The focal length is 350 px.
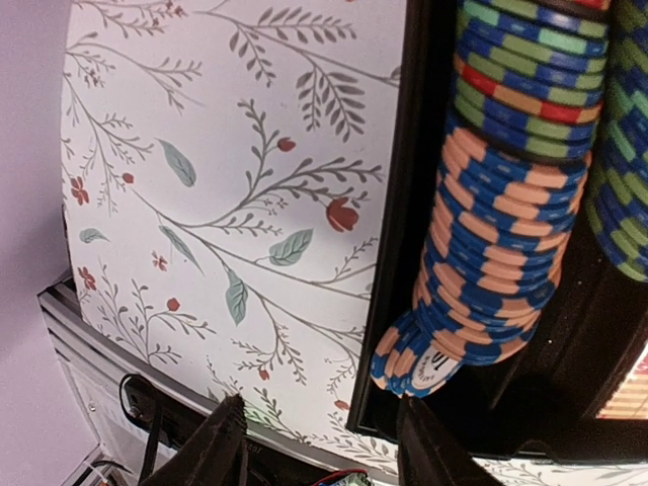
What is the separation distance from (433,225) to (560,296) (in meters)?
0.065

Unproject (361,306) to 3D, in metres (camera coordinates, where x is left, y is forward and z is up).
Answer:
(-0.017, 0.137, -0.028)

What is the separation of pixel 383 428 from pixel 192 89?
149 millimetres

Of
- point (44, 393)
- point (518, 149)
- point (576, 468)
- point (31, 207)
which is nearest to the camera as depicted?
point (518, 149)

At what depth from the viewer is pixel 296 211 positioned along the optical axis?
129mm

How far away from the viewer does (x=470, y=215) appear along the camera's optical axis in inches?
2.90

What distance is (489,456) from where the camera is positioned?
100mm

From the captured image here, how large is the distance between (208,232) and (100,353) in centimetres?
17.9

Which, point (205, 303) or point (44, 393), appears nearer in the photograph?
point (205, 303)

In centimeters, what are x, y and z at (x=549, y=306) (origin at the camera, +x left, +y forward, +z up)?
(-8.3, 10.6, -2.5)

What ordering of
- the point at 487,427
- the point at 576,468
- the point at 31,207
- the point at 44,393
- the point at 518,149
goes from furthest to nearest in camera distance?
the point at 44,393, the point at 31,207, the point at 576,468, the point at 487,427, the point at 518,149

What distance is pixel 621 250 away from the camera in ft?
0.217

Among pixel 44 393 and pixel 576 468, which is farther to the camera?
pixel 44 393

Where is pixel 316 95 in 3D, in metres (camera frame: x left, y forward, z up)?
(0.002, 0.111, 0.048)

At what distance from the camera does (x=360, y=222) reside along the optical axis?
0.124 meters

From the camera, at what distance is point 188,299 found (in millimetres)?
166

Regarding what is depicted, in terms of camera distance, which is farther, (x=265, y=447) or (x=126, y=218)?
(x=265, y=447)

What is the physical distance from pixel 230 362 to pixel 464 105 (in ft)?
0.545

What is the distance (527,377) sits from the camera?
117mm

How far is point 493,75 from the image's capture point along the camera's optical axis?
0.061 meters

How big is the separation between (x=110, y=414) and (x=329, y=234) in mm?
314

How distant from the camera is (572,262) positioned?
3.86 inches

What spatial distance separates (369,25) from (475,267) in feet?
0.266
